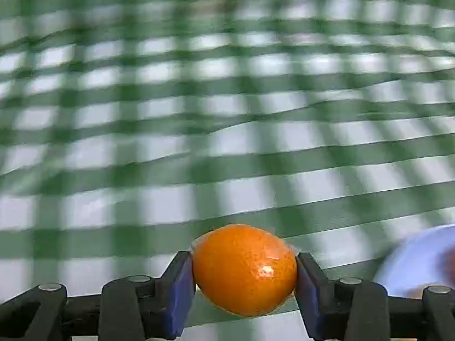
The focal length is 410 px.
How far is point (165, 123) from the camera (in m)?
0.371
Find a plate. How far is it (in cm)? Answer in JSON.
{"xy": [420, 261], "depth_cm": 27.5}
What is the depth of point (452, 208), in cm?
33.4
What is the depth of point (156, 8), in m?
0.459
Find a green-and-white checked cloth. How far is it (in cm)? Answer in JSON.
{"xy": [347, 26], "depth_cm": 53.4}
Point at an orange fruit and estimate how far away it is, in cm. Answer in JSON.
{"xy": [244, 268], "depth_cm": 13.3}
